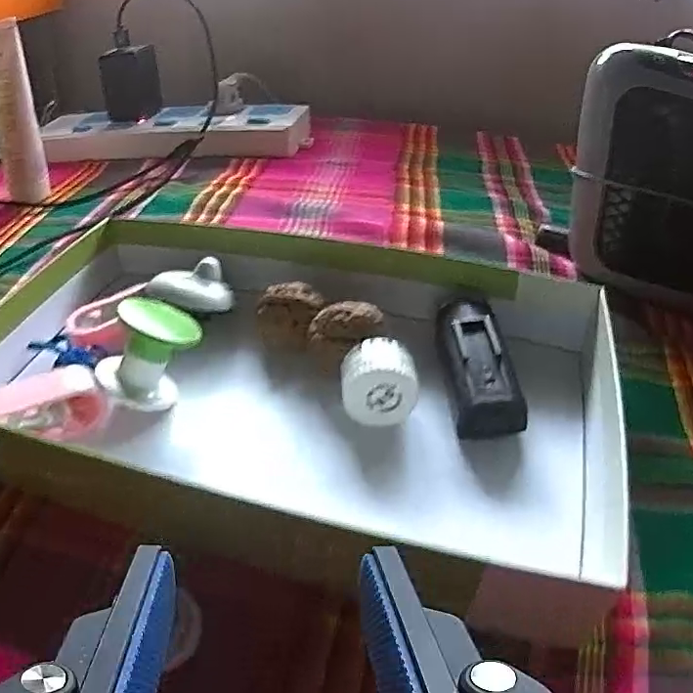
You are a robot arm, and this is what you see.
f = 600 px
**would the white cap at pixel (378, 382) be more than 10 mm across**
yes

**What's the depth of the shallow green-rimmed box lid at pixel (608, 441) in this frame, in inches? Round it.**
7

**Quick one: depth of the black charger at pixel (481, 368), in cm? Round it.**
21

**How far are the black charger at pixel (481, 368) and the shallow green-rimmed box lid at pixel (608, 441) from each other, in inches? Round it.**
2

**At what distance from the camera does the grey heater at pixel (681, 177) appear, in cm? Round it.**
22

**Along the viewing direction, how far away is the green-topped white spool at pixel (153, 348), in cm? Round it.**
21

